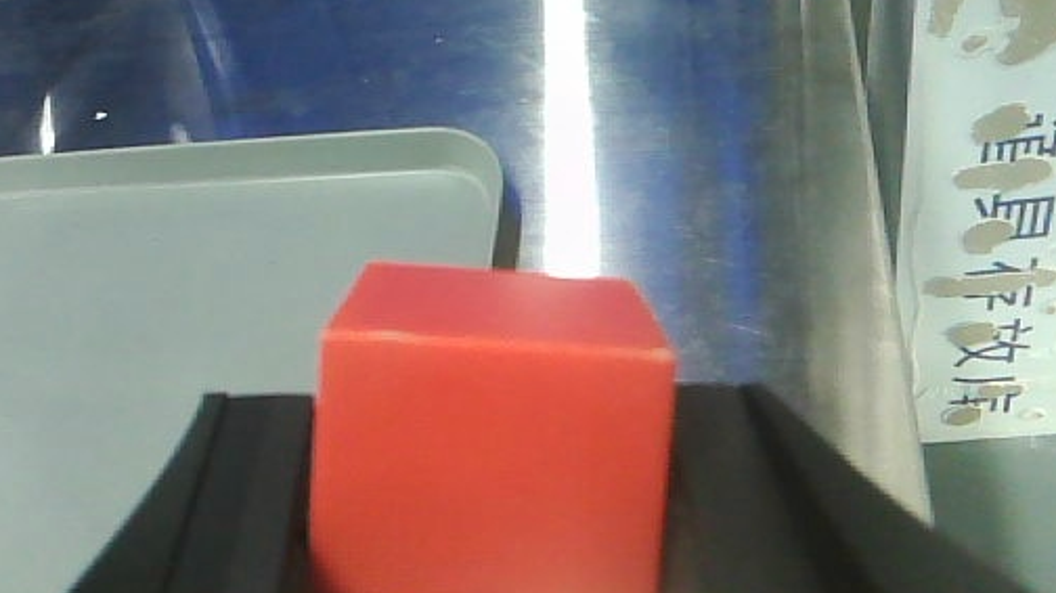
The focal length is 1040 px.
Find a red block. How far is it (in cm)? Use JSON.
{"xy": [493, 411], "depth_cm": 9.6}
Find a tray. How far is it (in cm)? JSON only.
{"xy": [28, 319], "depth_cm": 41.5}
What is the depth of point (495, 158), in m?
0.390
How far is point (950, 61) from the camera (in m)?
0.782
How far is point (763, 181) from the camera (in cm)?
37.9
